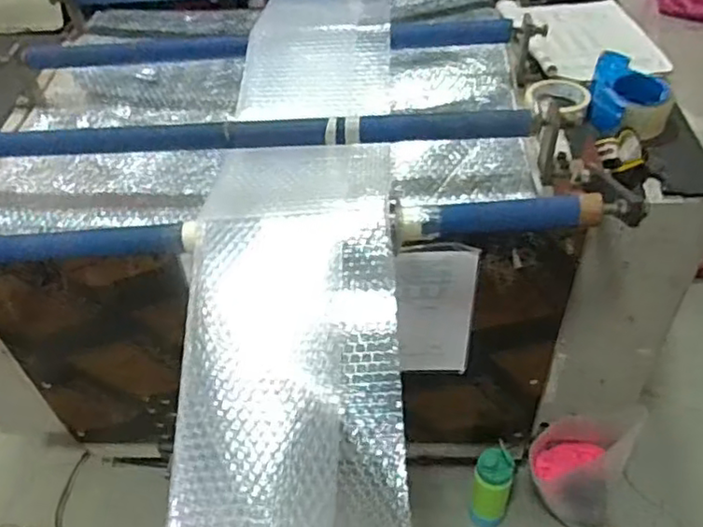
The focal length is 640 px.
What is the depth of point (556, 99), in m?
0.995
